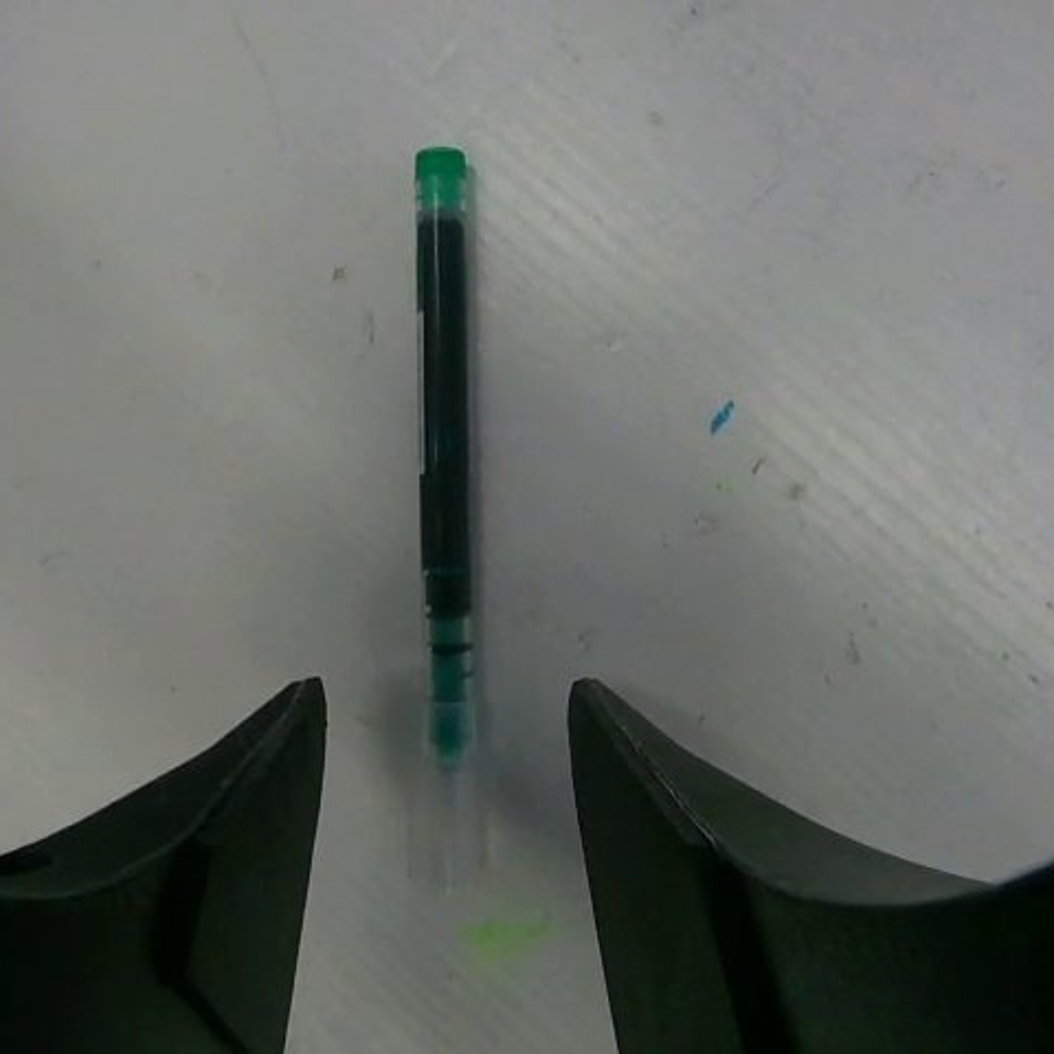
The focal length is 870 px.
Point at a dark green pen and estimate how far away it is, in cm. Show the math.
Pixel: (442, 170)
Opposite edges: (440, 148), (450, 769)
Size in the image = sqrt((450 - 440)**2 + (769 - 148)**2) = 621 px
Physical size ~ 11.8 cm
Depth = focal length * physical size / size in the image = 870 * 11.8 / 621 = 16.5 cm
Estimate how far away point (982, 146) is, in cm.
13.8
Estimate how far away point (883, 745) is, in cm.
15.3
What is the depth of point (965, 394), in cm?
14.3
